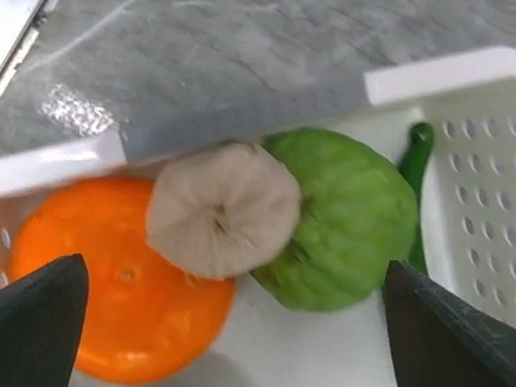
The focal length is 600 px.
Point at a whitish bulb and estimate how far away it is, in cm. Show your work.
Position in the image: (226, 198)
Edge pixels: (147, 234), (299, 190)
Span in pixels = √((299 - 147)² + (234 - 190)²) = 158 px
Real span ≈ 5.1 cm
Depth = focal length × real span / span in pixels = 600 × 5.1 / 158 = 19.4 cm
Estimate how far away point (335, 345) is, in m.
0.29
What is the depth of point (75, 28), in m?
0.26
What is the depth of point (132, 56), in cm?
26.1
